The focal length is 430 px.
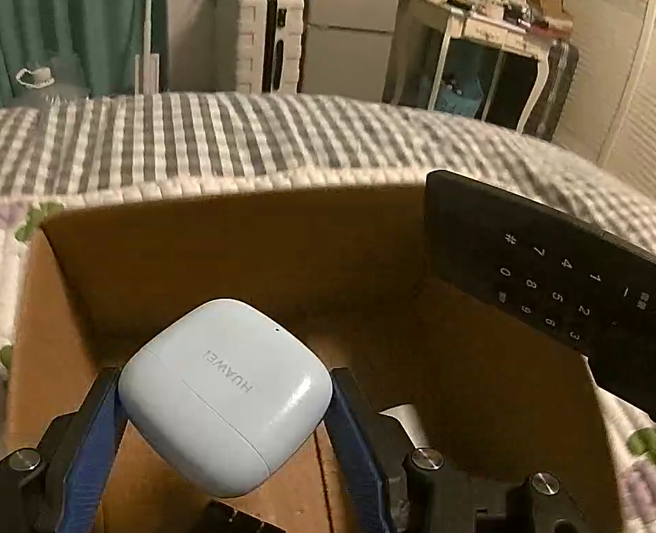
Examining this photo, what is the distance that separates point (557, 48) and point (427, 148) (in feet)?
7.015

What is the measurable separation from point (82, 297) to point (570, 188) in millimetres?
478

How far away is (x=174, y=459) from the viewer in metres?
0.088

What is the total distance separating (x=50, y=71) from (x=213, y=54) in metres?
0.858

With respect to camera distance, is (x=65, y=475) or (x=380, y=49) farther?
(x=380, y=49)

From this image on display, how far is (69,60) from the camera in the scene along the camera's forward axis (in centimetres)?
150.8

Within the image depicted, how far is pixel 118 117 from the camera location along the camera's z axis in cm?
35.8

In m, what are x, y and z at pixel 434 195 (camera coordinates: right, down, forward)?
(0.035, -0.022, 0.133)

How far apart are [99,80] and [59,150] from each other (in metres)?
1.806

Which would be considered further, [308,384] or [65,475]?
[308,384]

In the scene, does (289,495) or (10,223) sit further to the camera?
(10,223)

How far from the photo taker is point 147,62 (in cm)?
164.7

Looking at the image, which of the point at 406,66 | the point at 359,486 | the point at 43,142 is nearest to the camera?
the point at 359,486

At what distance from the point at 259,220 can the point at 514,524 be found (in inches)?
5.93

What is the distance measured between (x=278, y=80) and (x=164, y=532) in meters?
1.692

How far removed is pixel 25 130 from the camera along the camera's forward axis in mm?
321

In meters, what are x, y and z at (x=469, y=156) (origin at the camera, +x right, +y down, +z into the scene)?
(0.164, -0.121, 0.454)

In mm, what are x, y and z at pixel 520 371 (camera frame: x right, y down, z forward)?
(103, 53, 202)

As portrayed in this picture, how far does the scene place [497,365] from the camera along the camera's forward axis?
0.219m

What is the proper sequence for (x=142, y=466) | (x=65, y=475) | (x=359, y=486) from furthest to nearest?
(x=142, y=466) → (x=359, y=486) → (x=65, y=475)

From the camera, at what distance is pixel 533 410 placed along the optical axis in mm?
191

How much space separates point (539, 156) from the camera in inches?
19.09

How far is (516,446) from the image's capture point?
0.198m
